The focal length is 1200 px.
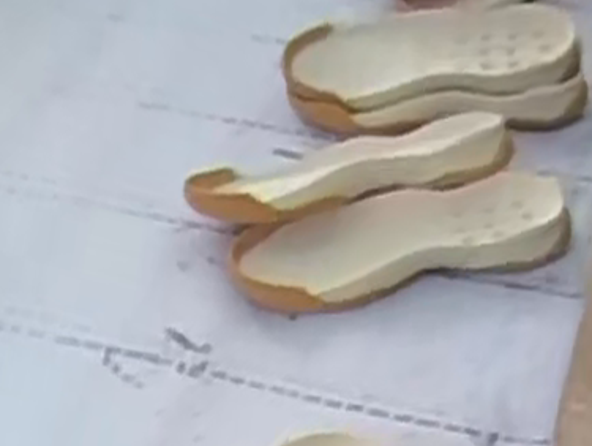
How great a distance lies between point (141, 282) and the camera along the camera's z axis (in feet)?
2.805

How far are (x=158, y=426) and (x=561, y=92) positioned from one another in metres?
0.437

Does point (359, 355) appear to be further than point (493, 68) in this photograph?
No

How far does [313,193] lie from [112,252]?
0.150m

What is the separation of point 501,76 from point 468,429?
344 mm

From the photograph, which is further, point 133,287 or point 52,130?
point 52,130

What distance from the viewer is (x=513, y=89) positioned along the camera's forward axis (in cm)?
96.5

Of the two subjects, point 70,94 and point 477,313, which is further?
point 70,94

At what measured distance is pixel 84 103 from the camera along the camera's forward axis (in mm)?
1018

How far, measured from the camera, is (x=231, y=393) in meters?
0.782

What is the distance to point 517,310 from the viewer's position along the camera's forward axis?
2.682 ft

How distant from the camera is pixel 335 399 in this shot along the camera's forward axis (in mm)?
768

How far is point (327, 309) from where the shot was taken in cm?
83.0

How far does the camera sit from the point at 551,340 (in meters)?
0.787

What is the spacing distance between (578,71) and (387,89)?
0.160 meters

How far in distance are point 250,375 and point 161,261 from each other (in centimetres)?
12.7

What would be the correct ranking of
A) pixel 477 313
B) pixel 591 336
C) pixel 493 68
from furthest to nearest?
pixel 493 68
pixel 477 313
pixel 591 336

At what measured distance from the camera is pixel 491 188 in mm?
880

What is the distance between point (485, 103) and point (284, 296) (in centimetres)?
25.4

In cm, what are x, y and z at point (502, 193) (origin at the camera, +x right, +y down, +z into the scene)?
(15.3, -2.2, 88.0)

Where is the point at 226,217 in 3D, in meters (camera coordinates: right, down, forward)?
(-0.050, -0.004, 0.869)

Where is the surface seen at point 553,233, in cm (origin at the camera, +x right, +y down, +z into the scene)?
(18.4, 0.7, 84.6)

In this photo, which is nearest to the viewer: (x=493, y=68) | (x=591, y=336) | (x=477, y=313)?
(x=591, y=336)
